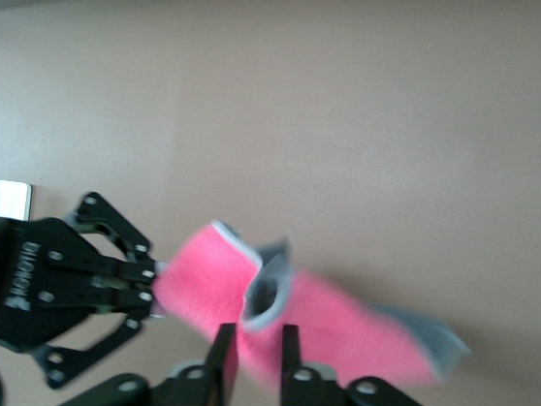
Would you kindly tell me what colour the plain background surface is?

The background surface is a greyish beige.

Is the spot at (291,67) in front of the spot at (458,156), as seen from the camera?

no

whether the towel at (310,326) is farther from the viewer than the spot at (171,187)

no

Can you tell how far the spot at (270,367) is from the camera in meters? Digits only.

0.16

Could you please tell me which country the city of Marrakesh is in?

Morocco

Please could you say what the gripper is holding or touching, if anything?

A pink and grey fabric item

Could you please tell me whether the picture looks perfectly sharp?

No, it looks somewhat soft and slightly blurry.

